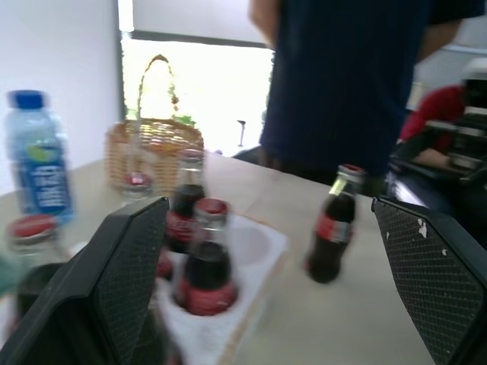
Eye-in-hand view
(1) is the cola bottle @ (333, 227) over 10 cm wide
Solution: no
